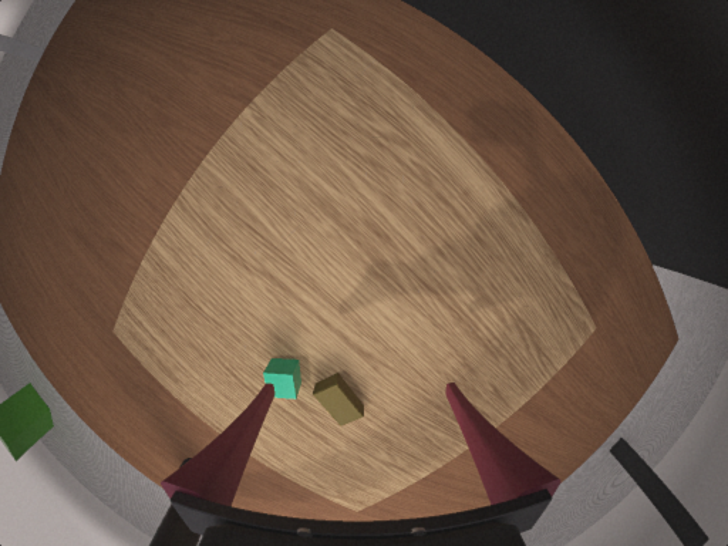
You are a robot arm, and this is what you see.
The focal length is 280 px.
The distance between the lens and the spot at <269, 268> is 241 mm.
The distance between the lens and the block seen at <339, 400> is 249 mm.
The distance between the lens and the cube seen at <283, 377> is 235 mm.
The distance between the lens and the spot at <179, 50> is 188 mm.
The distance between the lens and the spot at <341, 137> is 217 mm.
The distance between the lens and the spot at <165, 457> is 311 mm.
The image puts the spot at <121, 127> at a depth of 204 mm.
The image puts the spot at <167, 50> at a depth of 186 mm.
